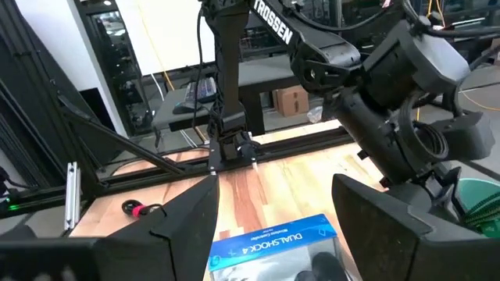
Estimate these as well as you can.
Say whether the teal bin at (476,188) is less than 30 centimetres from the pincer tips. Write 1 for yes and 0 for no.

0

